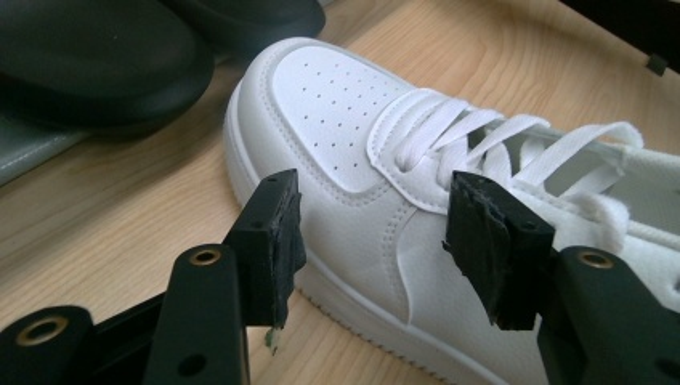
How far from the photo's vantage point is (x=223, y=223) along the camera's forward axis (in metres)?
0.164

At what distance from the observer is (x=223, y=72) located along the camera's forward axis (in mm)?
216

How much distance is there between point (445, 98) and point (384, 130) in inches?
1.19

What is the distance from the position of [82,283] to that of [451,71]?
0.280m

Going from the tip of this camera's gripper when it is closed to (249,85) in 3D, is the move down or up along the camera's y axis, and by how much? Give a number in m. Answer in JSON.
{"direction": "up", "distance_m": 0.051}

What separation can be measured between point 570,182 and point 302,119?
10.0cm

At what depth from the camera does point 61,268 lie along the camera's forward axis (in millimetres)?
136

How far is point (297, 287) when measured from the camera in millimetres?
156

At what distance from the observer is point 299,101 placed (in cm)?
14.2

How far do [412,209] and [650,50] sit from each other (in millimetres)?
506

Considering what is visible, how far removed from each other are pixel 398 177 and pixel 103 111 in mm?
122

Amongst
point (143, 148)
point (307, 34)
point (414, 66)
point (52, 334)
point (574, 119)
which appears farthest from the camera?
point (574, 119)

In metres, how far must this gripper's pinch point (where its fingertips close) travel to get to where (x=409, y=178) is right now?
0.020

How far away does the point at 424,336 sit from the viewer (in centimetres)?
12.9

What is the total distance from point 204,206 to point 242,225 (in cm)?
10.1

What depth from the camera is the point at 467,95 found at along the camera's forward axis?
273 millimetres

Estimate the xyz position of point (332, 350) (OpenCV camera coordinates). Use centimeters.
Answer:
(-0.2, 6.8, 14.7)

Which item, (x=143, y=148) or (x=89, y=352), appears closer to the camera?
(x=89, y=352)

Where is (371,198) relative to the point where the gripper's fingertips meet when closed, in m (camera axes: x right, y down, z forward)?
(0.001, -0.004, 0.012)

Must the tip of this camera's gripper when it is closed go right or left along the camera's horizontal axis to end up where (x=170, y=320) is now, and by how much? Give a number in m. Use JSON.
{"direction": "left", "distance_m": 0.038}

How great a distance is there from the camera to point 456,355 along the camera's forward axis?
0.419ft

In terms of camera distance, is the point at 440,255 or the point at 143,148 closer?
the point at 440,255

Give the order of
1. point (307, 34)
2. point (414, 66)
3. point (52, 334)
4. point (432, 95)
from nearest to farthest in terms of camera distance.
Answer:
point (52, 334)
point (432, 95)
point (307, 34)
point (414, 66)

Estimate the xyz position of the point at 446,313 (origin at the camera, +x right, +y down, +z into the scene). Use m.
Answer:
(0.038, 0.043, 0.122)

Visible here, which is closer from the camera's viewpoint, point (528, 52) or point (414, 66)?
point (414, 66)

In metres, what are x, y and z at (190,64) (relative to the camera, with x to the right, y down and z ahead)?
(-0.070, -0.060, 0.163)

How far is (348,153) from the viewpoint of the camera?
0.131m
